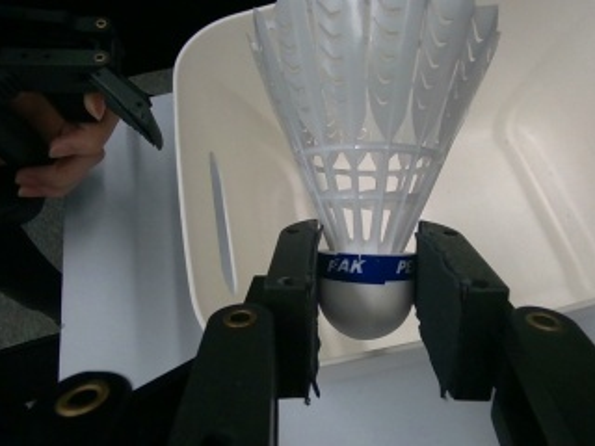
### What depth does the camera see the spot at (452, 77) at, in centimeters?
About 8 cm from the camera.

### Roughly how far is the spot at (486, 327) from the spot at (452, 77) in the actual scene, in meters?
Around 0.05 m, point to point.

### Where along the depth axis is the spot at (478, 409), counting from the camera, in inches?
Estimated at 10 in.

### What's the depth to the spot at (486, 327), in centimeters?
About 7 cm.

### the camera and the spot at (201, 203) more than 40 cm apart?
No

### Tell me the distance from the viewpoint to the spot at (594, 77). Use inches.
10 in, roughly.

